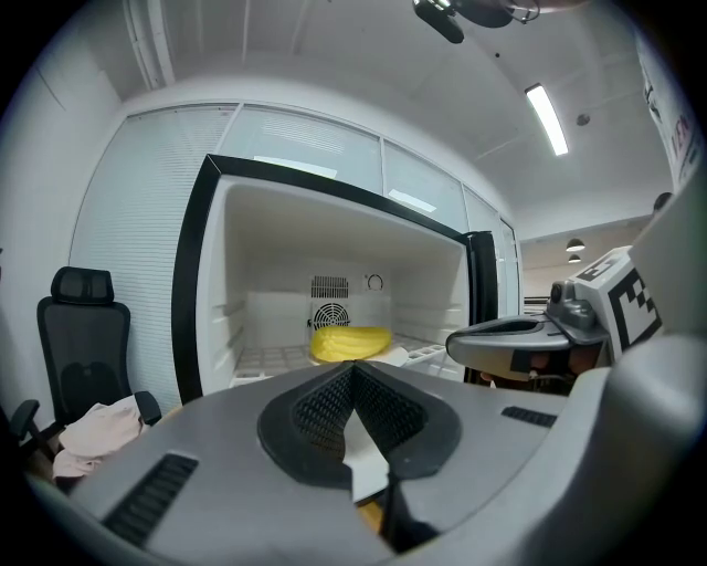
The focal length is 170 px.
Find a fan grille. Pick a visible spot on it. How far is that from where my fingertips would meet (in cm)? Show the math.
Where the fingertips would meet: at (364, 357), depth ≈ 11.0 cm
Fan grille: at (329, 315), depth ≈ 35.6 cm
Forward = object depth − fingertip depth = 35.6 − 11.0 = 24.6 cm
Right of the fingertips ≈ -6.0 cm
Down from the fingertips ≈ 2.2 cm
Total distance = √(forward² + right² + down²) = √(24.6² + (-6.0)² + 2.2²) = 25.4 cm
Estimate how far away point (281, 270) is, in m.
0.315
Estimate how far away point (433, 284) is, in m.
0.333
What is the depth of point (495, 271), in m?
0.248
